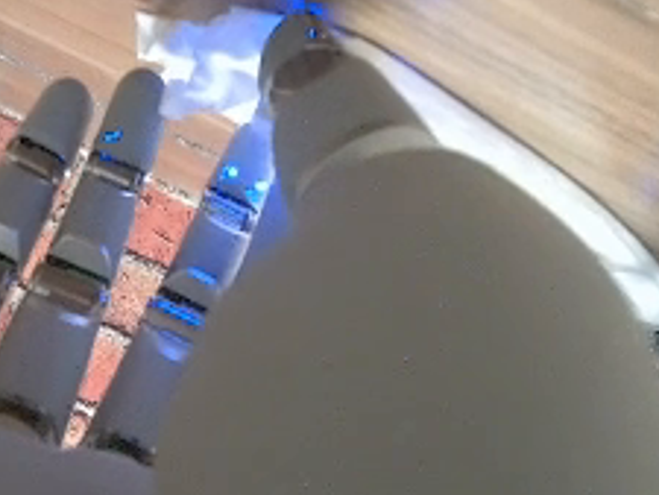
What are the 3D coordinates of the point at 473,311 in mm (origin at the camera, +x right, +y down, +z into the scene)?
(11, 5, 56)

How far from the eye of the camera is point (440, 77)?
0.150m

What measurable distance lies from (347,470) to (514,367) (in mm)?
15

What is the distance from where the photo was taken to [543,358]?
0.054m

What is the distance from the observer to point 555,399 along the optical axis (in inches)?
2.06

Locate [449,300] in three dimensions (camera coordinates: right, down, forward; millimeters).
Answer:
(9, 4, 57)

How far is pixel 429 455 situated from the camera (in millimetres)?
48

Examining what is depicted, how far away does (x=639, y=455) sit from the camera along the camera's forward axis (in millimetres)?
52

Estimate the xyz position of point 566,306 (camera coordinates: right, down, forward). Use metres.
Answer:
(0.018, 0.005, 0.059)

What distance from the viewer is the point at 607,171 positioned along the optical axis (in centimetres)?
16.7

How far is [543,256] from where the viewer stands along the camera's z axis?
0.063 m

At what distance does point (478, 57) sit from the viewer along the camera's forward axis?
134mm

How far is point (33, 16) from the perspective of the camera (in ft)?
0.710
